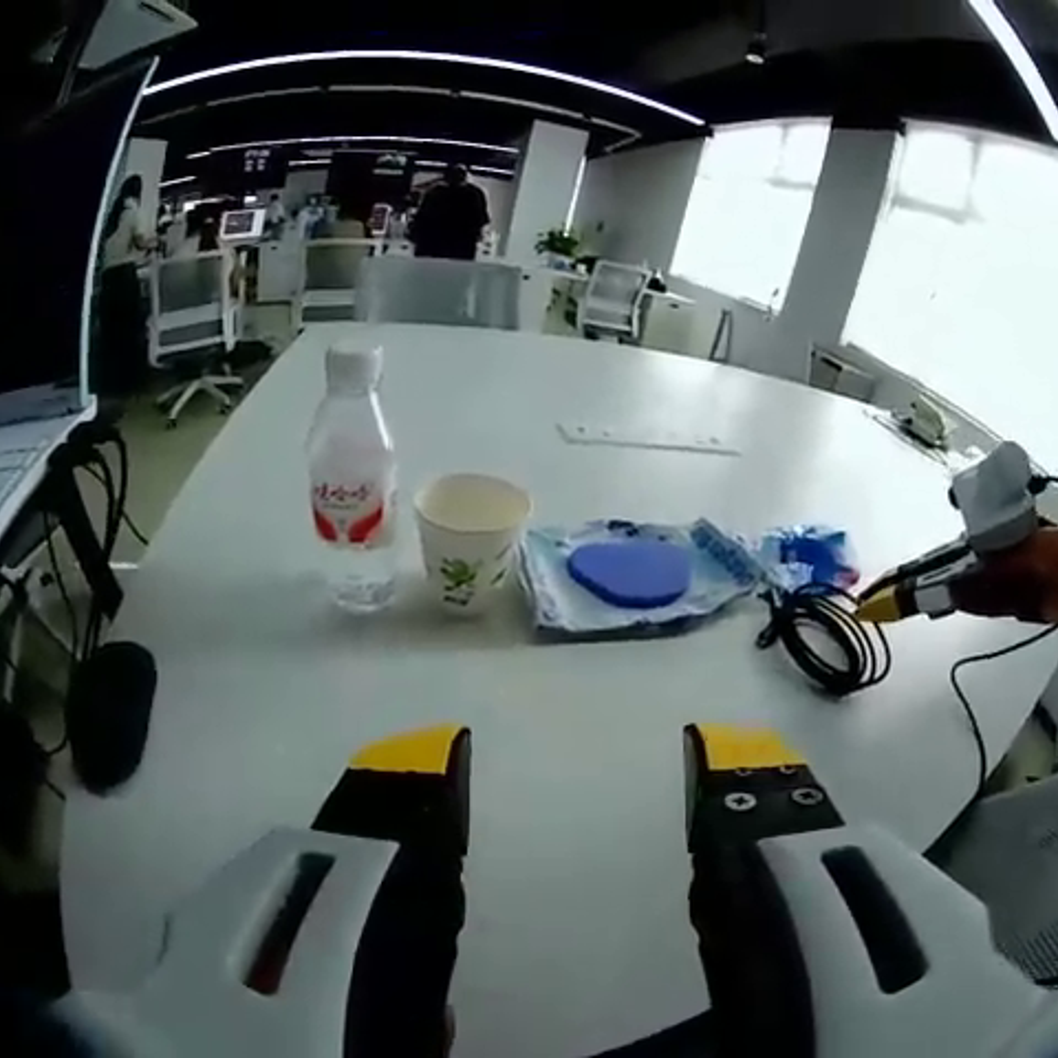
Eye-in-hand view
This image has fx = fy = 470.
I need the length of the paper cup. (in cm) 9.4 centimetres.
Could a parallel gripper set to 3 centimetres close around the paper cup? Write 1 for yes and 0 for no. 0
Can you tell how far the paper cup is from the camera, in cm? 27.4 centimetres.
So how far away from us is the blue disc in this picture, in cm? 37.5 centimetres.
